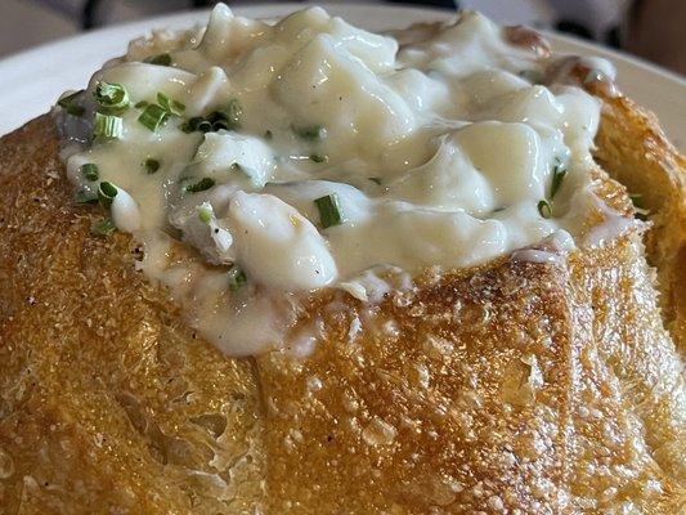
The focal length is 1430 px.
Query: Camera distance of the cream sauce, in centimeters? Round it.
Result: The camera is 25 centimetres from the cream sauce.
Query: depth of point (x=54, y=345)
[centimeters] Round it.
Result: Estimated at 24 centimetres.
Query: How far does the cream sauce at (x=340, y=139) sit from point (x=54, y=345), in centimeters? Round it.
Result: It comes to 6 centimetres.
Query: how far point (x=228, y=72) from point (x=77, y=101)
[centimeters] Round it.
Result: Around 3 centimetres, point to point.
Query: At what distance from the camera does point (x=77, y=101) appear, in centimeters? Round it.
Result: Estimated at 27 centimetres.
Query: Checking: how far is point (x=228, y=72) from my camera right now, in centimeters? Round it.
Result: Estimated at 26 centimetres.
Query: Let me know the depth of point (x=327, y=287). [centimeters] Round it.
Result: Roughly 23 centimetres.
